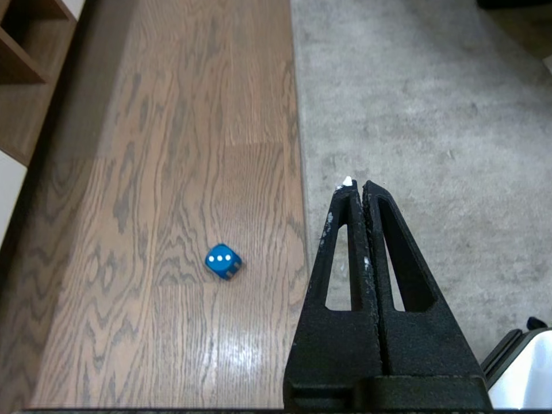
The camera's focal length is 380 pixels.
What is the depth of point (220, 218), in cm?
74.5
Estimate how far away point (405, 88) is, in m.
0.857
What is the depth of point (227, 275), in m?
0.678
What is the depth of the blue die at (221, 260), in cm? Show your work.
True size ≈ 5.9 cm
Edges: (210, 251), (236, 271)
Size in pixels = √((236 − 210)² + (271 − 251)²) = 33 px
Depth = focal length × true size / size in pixels = 380 × 5.9 / 33 = 67.9 cm
